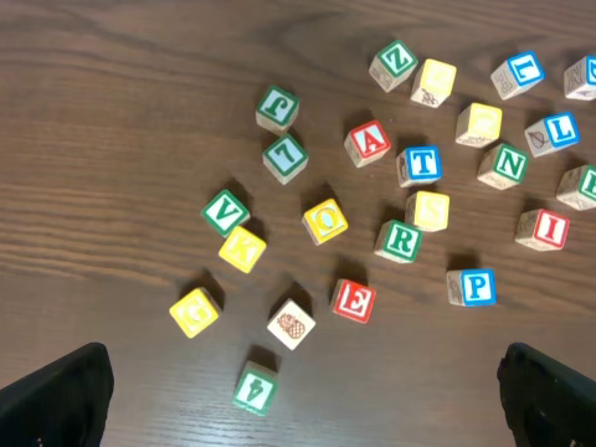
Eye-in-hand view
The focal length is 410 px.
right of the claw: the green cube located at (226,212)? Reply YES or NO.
NO
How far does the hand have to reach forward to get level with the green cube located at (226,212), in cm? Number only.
24.2
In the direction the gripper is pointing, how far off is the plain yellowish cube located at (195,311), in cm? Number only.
19.5
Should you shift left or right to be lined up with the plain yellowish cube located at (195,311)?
left
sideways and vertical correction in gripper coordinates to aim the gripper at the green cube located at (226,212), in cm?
6.4 left and 7.1 down
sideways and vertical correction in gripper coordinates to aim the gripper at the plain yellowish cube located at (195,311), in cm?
8.7 left and 13.8 down
